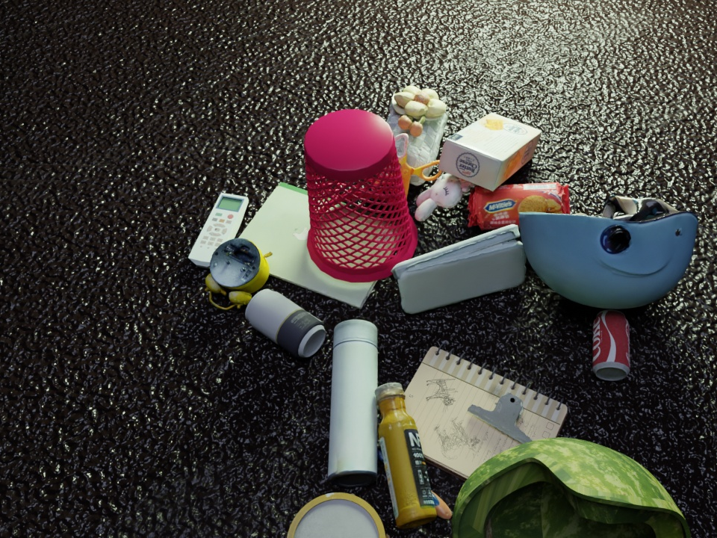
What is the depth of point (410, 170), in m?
1.158
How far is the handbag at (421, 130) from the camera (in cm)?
121.3
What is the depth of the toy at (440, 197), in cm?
115.8
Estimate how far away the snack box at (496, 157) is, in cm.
117.8
